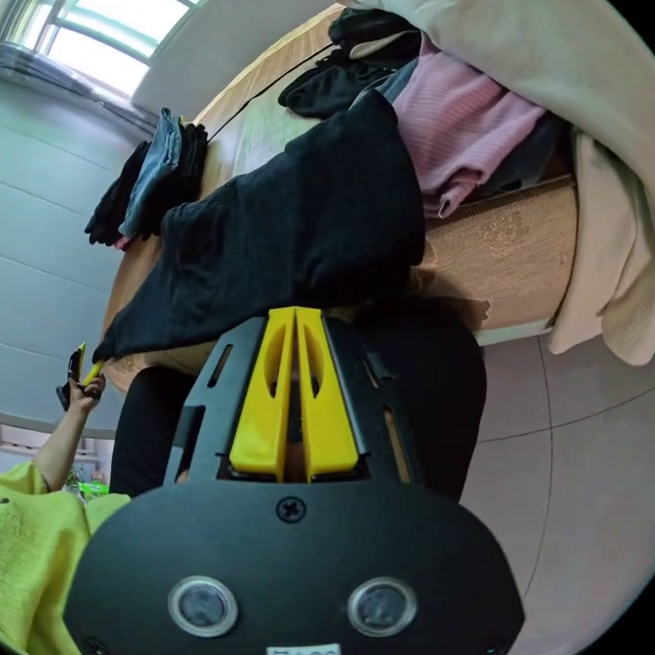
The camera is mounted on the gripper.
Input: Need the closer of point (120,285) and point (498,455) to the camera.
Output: Point (498,455)
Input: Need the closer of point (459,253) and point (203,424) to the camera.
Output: Point (203,424)
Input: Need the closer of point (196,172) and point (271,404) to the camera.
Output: Point (271,404)
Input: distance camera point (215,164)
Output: 525 mm
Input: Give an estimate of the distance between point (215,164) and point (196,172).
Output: 58 mm
